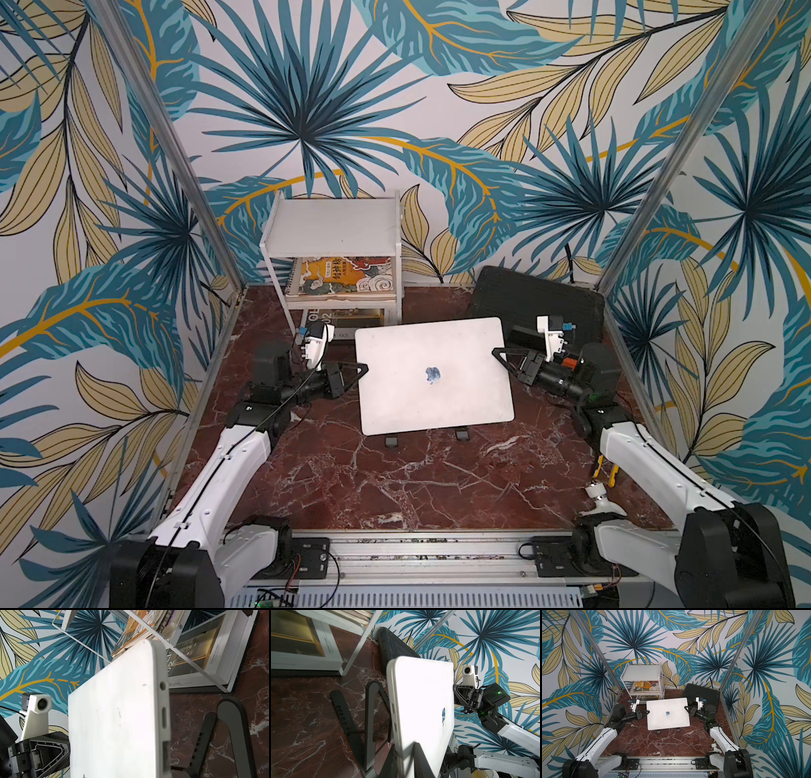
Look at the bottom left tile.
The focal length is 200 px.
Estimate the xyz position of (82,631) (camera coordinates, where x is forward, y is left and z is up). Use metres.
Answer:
(0.817, 0.206, 0.237)

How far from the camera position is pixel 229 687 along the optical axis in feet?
1.277

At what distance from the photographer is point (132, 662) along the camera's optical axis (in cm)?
10.6

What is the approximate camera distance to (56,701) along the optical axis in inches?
30.66

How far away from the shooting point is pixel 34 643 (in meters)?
0.749

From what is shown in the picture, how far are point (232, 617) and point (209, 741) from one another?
257 millimetres

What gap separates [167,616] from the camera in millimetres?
339

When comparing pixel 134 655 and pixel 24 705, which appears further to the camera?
pixel 24 705

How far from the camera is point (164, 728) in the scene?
0.283ft

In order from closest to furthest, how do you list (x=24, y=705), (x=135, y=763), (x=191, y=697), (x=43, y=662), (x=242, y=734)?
(x=135, y=763)
(x=242, y=734)
(x=24, y=705)
(x=191, y=697)
(x=43, y=662)

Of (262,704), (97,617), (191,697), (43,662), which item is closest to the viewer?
(262,704)

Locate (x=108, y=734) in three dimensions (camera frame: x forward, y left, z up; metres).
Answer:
(0.142, 0.018, -0.026)

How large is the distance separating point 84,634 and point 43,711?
1.645ft

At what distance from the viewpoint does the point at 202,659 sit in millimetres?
453

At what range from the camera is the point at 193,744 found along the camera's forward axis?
0.427 m

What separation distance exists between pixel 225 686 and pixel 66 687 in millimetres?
595

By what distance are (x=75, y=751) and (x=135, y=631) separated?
25.9 centimetres

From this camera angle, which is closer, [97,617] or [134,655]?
[134,655]

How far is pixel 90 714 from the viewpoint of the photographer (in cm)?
19.7

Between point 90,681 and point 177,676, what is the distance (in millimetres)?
353

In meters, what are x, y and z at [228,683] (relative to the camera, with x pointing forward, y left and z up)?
(0.399, -0.197, 0.021)

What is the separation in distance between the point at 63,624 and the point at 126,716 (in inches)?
17.69

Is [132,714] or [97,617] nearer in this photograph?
[132,714]
